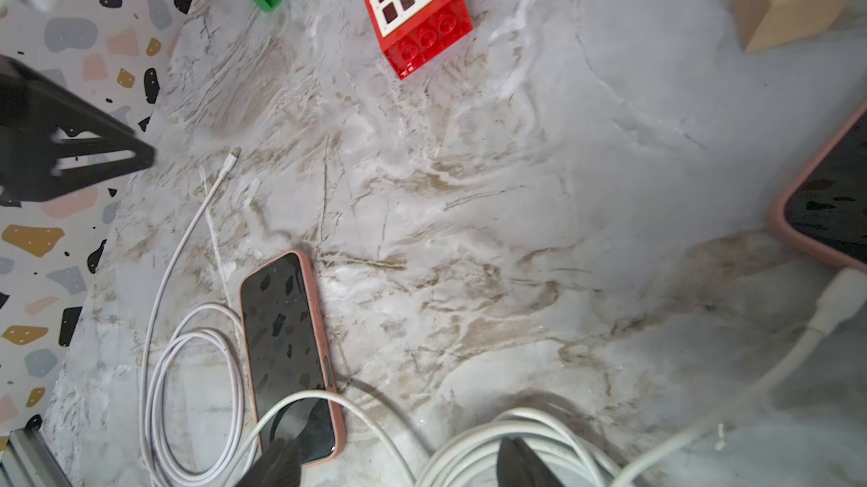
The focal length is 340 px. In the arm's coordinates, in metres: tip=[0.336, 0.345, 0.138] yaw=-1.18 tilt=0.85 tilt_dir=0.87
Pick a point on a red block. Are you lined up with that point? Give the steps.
Red block: at (415, 3)
Where the gripper would land, going straight down: (496, 408)
Gap right in the picture ≈ -0.030 m
Gap up in the picture ≈ 0.249 m
Picture right, in the arm's axes = (cos(yaw), sin(yaw)) = (cos(-1.18), sin(-1.18)) = (0.381, -0.925)
Picture up, in the arm's axes = (-sin(yaw), cos(yaw)) = (0.925, 0.381)
Move = gap right · picture right + gap up · picture up = -0.030 · (0.381, -0.925) + 0.249 · (0.925, 0.381) = (0.219, 0.123) m
Target = tip + move = (0.336, 0.345) + (0.219, 0.123) = (0.555, 0.468) m
Length of the move = √(0.219² + 0.123²) = 0.251 m
Lined up (within 0.02 m)? 0.251 ≥ 0.02, so no
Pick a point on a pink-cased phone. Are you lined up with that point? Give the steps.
Pink-cased phone: at (786, 232)
Where the gripper would land, going straight down: (496, 408)
Gap right in the picture ≈ 0.133 m
Gap up in the picture ≈ 0.076 m
Picture right, in the arm's axes = (cos(yaw), sin(yaw)) = (cos(-1.18), sin(-1.18)) = (0.381, -0.925)
Picture up, in the arm's axes = (-sin(yaw), cos(yaw)) = (0.925, 0.381)
Move = gap right · picture right + gap up · picture up = 0.133 · (0.381, -0.925) + 0.076 · (0.925, 0.381) = (0.121, -0.094) m
Target = tip + move = (0.336, 0.345) + (0.121, -0.094) = (0.457, 0.251) m
Length of the move = √(0.121² + (-0.094)²) = 0.153 m
Lined up (within 0.02 m)? 0.153 ≥ 0.02, so no
